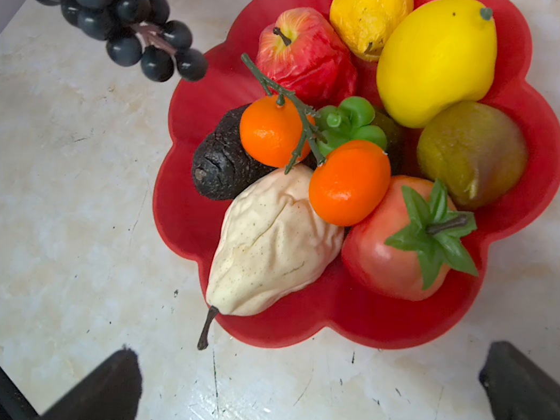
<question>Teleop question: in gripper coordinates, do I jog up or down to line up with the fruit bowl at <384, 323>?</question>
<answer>down</answer>
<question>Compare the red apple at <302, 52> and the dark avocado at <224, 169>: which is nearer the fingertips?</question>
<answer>the dark avocado</answer>
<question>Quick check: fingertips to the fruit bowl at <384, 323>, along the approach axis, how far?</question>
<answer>6.5 cm</answer>
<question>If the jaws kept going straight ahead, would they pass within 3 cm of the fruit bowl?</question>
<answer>no</answer>
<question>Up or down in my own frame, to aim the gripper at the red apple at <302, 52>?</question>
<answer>up</answer>
